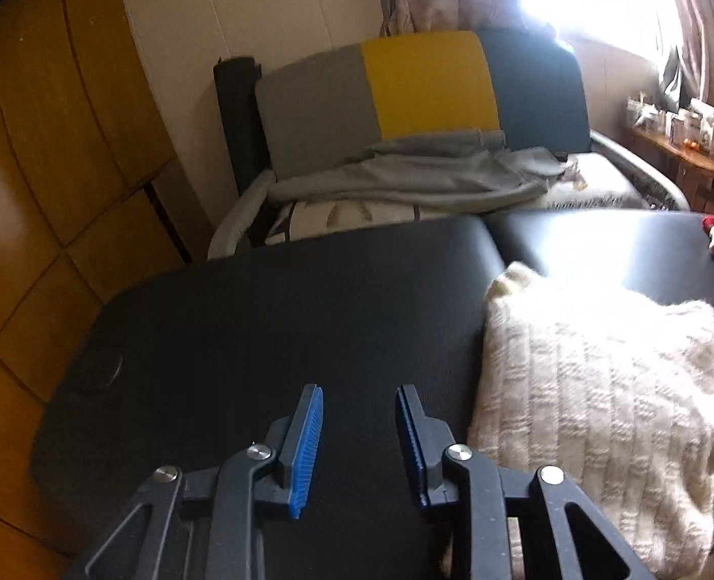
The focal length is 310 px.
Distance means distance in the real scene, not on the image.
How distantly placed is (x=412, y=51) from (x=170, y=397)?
1084mm

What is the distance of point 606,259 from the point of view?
34.8cm

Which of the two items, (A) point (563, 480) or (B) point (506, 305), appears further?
(B) point (506, 305)

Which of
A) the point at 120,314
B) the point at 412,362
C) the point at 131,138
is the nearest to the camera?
the point at 412,362

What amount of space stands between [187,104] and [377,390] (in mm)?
1419

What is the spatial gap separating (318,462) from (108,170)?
1.173 m

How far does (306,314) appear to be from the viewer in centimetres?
40.7

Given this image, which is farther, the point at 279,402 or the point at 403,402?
the point at 279,402

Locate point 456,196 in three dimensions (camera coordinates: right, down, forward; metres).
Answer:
(0.246, -0.235, 0.728)

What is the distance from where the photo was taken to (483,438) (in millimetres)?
181

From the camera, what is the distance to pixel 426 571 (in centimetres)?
15.8

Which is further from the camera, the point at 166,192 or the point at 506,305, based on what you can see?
the point at 166,192

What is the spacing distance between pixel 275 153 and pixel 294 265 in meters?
0.666

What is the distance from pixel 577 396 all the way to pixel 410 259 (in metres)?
0.311

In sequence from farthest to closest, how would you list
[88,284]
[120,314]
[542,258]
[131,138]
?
[131,138], [88,284], [120,314], [542,258]

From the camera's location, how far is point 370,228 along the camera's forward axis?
0.535 m

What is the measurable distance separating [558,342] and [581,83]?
1.140 meters

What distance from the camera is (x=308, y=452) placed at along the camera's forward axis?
87 millimetres

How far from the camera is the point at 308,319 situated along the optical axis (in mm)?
396

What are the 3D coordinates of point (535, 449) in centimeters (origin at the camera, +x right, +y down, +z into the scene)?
(11.1, 9.6, 15.2)

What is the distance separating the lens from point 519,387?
0.186 meters

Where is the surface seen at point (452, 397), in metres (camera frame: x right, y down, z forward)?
(0.089, 0.099, 0.270)

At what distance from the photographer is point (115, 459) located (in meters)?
0.281
